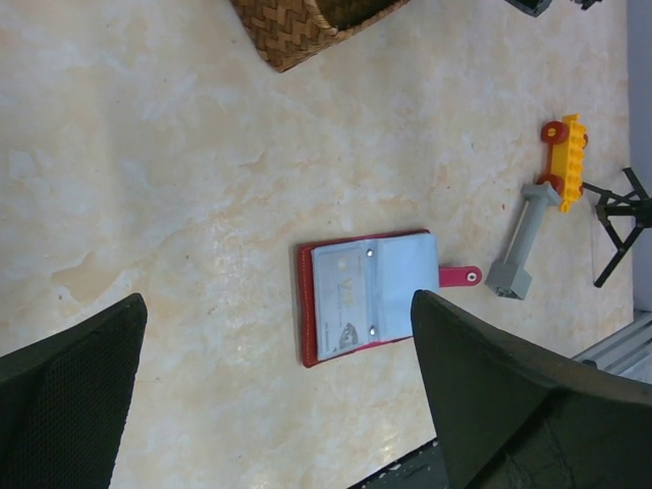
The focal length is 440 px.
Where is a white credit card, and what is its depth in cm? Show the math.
Pixel: (341, 274)
Edge pixels: (339, 244), (345, 351)
Size in the image = sqrt((345 - 339)^2 + (351 - 244)^2) = 107 px
Actual size ≈ 9.5 cm
Distance = focal length * actual size / size in the image = 440 * 9.5 / 107 = 39.1 cm
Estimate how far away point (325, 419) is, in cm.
39.2
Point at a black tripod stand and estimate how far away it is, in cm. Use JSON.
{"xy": [644, 208], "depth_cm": 55.8}
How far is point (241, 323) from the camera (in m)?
0.345
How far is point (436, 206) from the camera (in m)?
0.451
